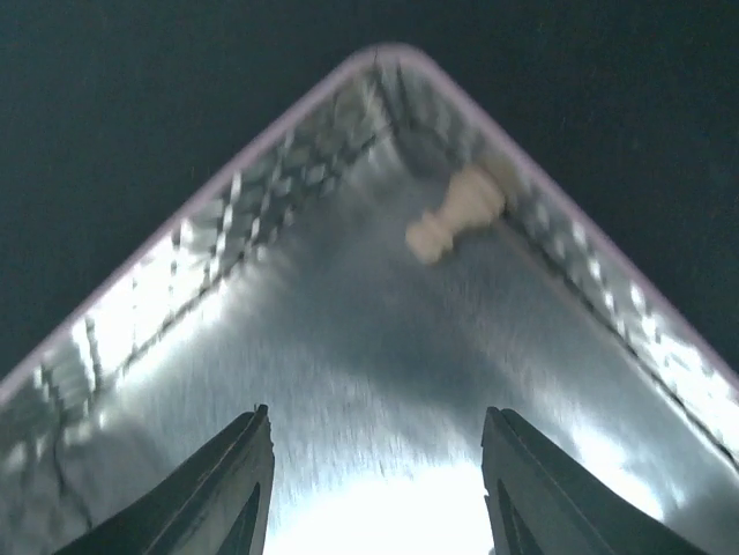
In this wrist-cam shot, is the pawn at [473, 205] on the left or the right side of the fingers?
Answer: Hmm, right.
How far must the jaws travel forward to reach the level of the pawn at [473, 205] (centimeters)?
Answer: 4.6 centimeters.
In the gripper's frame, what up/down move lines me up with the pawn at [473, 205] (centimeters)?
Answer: Move 3.7 centimeters up.
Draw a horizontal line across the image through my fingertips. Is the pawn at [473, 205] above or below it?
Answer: In the image, the pawn at [473, 205] is above the fingertips.
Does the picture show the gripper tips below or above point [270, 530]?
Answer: In the picture, the gripper tips are above point [270, 530].
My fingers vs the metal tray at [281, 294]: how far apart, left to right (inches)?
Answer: It comes to 1.2 inches to the left.
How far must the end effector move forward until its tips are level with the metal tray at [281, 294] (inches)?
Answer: It's 2.2 inches.
